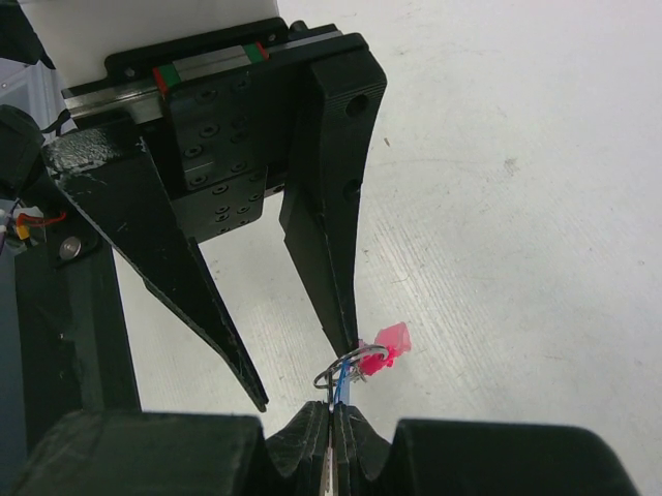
Calculate the distance from point (314, 119) to point (439, 150). Give it in centimetres. Tell me briefly.
Best guess: 21.2 centimeters.
how far point (173, 29) from point (251, 80)
Give it in centimetres. Tell me briefly.
About 2.0 centimeters apart.
If I'm looking through this camera, how far away is point (314, 119)? Give it in centimetres. Tell me briefly.
Around 11.3 centimeters.
What's the z-distance of point (251, 80) from the camera? Give it in centimetres. Tell me briefly.
Somewhere near 10.0 centimeters.
